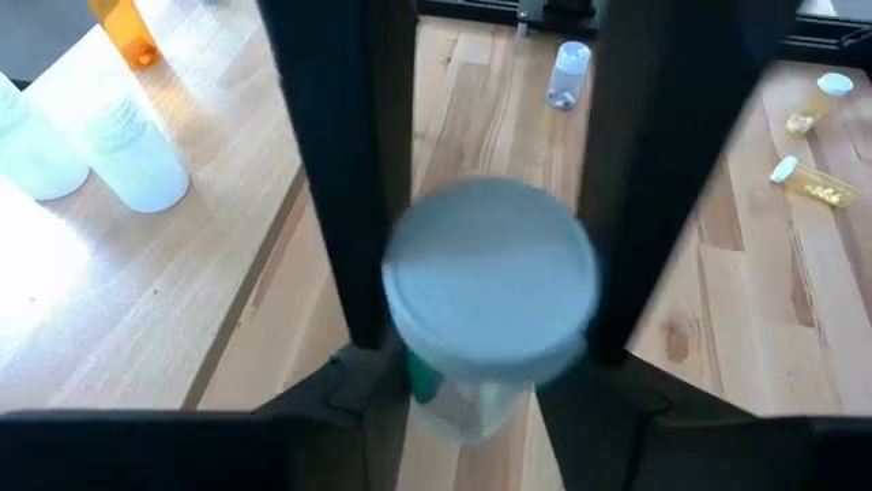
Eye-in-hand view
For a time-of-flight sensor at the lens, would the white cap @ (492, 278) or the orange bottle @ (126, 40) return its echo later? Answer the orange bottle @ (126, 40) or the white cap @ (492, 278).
the orange bottle
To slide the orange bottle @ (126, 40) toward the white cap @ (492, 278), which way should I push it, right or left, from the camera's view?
right
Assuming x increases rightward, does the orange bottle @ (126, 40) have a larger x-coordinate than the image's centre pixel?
no
